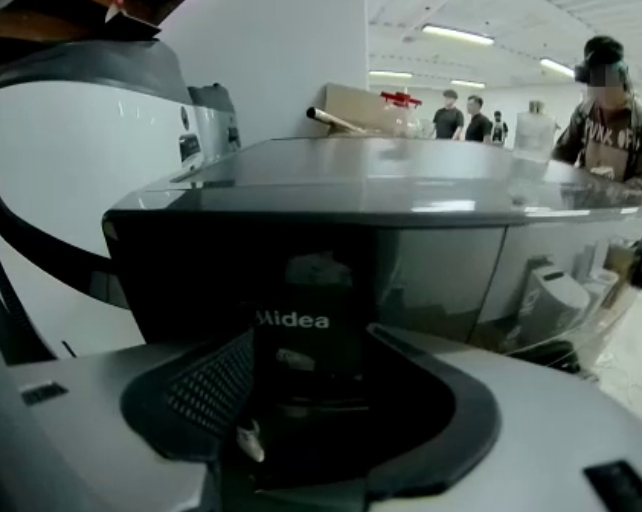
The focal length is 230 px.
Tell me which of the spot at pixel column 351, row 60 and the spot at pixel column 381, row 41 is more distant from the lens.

the spot at pixel column 381, row 41

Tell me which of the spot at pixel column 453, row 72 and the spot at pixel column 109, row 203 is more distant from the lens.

the spot at pixel column 453, row 72

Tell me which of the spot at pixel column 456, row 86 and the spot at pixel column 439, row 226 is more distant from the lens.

the spot at pixel column 456, row 86

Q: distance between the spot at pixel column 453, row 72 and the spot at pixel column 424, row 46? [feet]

4.0 feet

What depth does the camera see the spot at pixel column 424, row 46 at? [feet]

9.5 feet

